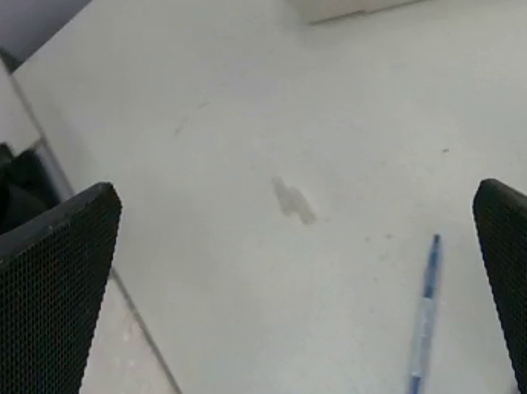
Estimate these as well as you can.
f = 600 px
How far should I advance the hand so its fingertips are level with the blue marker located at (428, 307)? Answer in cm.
7

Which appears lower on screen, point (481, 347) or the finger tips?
point (481, 347)

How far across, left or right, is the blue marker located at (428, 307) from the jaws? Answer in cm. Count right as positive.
+8

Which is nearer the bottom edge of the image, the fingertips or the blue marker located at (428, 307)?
the blue marker located at (428, 307)

